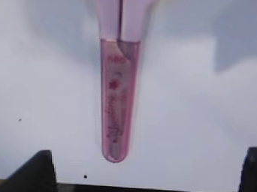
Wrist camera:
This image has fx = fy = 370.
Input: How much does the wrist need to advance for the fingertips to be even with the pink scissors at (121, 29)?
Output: Approx. 0.061 m.
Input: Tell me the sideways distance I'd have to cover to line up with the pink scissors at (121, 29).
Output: Left by 0.010 m.
